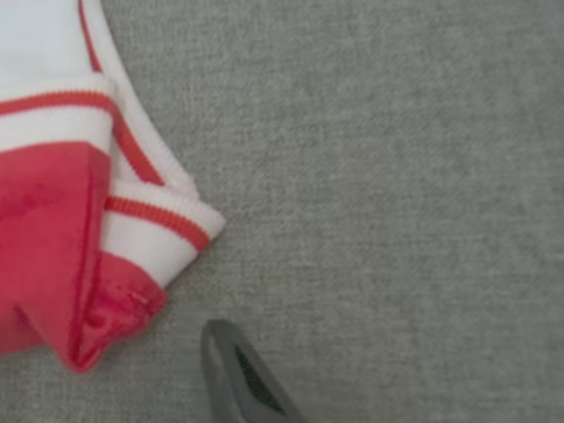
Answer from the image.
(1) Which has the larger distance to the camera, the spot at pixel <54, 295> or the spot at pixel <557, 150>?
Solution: the spot at pixel <557, 150>
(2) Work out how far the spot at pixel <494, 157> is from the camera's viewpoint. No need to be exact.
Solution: 116 millimeters
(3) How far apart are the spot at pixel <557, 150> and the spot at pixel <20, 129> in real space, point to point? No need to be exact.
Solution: 95 millimeters
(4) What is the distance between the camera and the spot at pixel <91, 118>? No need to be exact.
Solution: 103 millimeters
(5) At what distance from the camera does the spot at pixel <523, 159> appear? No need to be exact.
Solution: 116 millimeters
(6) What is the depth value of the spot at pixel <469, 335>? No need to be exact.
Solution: 106 millimeters
